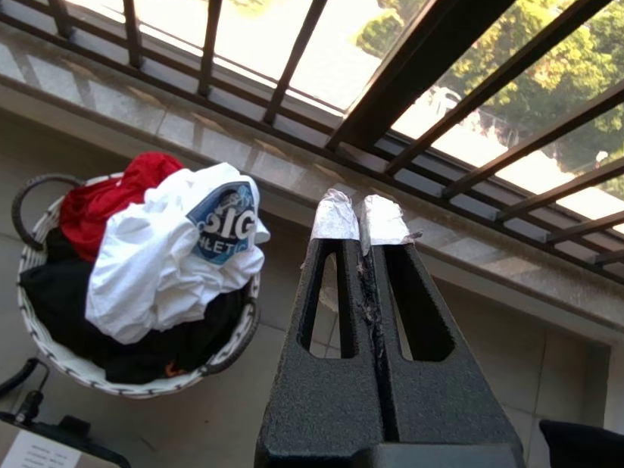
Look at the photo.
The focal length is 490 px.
How far is pixel (77, 313) from where the picture was taken, in inches?
29.5
Looking at this photo, what's the depth of pixel (239, 238), in inches?
28.9
Check whether the distance from the camera to pixel (157, 205) exceeds 70 in. Yes or no?
no
